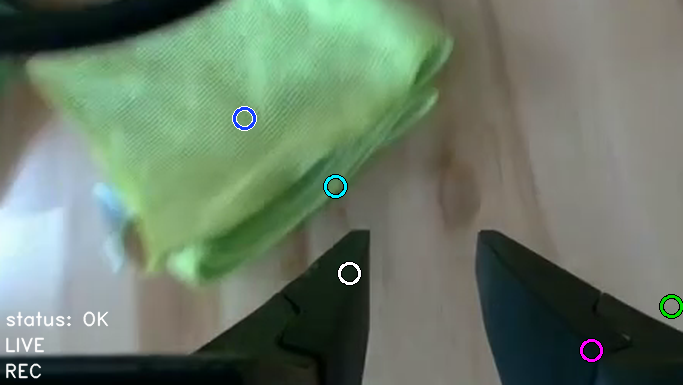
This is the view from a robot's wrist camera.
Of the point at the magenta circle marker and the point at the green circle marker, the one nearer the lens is the point at the magenta circle marker.
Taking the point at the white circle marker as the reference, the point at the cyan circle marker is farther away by 0.118 m.
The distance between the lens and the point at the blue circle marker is 0.194 m.
